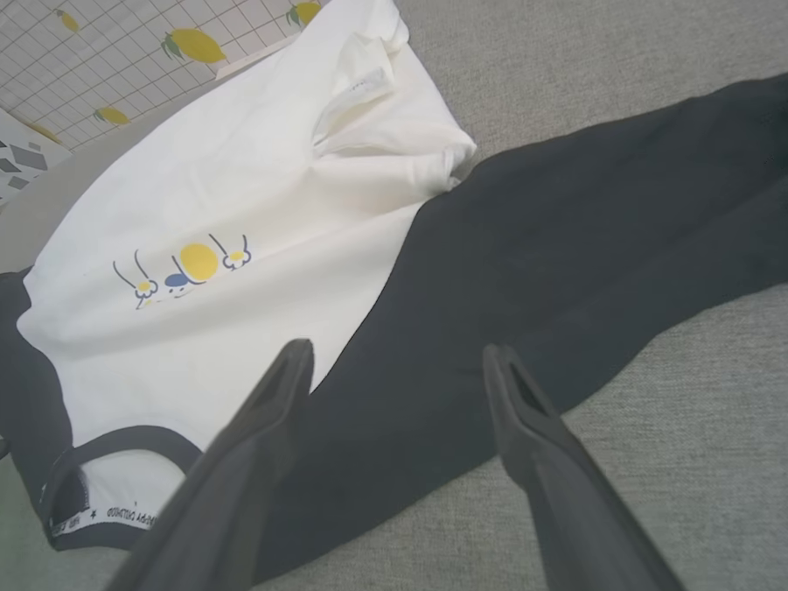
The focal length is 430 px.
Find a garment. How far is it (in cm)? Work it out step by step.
Location: (645, 217)
Edges: (519, 147), (634, 355)
Span in pixels = √((634 − 519)² + (355 − 147)²) = 238 px
Real span ≈ 9.6 cm
Distance from the camera = focal length × real span / span in pixels = 430 × 9.6 / 238 = 17.3 cm
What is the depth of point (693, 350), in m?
0.148
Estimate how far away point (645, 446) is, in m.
0.145
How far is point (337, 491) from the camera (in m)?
0.184
